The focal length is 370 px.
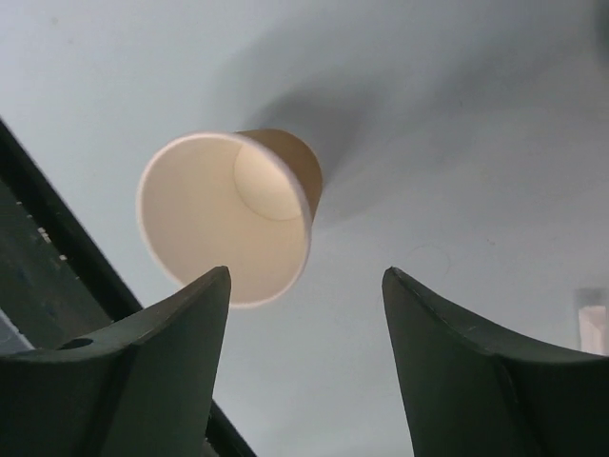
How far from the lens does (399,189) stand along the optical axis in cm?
23.6

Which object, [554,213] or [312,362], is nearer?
[554,213]

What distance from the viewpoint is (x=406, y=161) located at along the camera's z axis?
228 millimetres

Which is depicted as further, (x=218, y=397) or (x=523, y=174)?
(x=218, y=397)

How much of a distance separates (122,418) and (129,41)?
0.814 ft

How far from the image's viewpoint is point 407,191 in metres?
0.235

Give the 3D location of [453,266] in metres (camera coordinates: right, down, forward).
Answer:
(0.096, 0.023, 0.247)

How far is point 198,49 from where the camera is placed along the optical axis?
0.231 metres

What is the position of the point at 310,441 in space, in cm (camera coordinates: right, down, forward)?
(0.2, 19.9, 34.9)

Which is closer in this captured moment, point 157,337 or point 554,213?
point 157,337

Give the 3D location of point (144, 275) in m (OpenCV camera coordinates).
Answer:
(-0.141, 0.038, 0.317)

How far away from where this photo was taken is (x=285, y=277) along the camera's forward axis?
0.179 m

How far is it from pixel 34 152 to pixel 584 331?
0.416 m

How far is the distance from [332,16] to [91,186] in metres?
0.222

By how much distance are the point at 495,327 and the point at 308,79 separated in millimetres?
183

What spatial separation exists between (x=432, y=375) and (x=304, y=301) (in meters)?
0.200

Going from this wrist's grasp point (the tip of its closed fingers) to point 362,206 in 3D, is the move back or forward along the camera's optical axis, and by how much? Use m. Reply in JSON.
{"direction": "forward", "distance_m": 0.097}

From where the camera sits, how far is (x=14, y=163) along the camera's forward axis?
0.304 m

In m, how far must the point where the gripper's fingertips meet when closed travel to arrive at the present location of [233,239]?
0.097

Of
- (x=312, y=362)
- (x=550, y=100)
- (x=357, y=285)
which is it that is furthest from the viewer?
(x=312, y=362)

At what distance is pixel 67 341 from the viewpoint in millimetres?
372

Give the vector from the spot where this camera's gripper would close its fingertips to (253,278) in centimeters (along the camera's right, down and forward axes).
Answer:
(-2.8, 0.9, 5.1)

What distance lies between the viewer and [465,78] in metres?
0.203

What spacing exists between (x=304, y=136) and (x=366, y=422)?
0.248 metres

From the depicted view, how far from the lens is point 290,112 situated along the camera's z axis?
0.765ft

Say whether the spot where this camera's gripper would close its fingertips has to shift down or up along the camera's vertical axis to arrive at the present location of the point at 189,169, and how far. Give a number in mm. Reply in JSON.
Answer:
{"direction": "up", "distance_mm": 51}

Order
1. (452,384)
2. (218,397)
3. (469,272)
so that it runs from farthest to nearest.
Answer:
(218,397) → (469,272) → (452,384)
